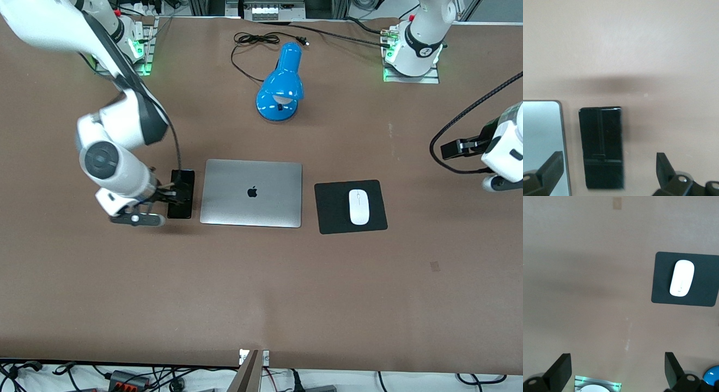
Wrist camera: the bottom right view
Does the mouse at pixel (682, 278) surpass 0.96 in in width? Yes
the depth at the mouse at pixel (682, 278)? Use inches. 18.3
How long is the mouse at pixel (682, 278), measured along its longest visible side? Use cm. 11.1
